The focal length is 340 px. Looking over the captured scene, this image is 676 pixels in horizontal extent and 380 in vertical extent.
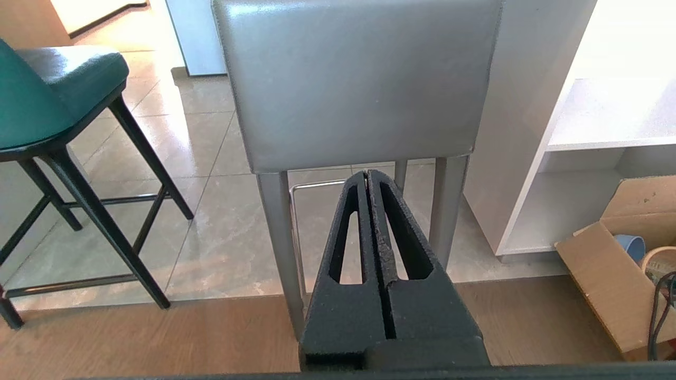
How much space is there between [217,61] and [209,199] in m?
1.295

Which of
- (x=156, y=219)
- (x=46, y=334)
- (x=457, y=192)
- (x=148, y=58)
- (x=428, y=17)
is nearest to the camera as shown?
(x=428, y=17)

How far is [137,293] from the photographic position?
1.011 metres

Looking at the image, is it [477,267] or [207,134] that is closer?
[477,267]

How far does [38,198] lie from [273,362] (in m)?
1.025

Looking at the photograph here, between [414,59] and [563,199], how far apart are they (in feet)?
2.924

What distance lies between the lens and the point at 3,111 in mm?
564

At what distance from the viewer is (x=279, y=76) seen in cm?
46.1

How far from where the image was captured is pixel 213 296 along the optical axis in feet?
3.285

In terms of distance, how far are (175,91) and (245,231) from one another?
1.400 m

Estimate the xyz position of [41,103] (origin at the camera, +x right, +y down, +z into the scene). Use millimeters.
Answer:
(-536, -157, 602)

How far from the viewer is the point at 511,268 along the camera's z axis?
103.8cm

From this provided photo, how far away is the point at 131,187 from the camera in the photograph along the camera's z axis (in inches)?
55.38

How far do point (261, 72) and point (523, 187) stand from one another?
0.648 meters

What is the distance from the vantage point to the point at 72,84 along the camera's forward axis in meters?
0.679

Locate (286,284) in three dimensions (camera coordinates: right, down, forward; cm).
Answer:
(-12.0, 20.3, 74.6)

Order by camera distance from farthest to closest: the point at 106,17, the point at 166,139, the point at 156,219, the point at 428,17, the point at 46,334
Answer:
the point at 106,17 → the point at 166,139 → the point at 156,219 → the point at 46,334 → the point at 428,17

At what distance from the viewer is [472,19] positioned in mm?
442

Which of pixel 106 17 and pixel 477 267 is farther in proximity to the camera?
pixel 106 17

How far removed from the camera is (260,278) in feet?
3.429

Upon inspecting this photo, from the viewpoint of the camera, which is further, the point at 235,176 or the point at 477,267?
the point at 235,176

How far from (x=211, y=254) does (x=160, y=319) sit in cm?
24.2

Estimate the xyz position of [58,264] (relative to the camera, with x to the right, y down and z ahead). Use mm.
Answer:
(-922, 237, 1098)
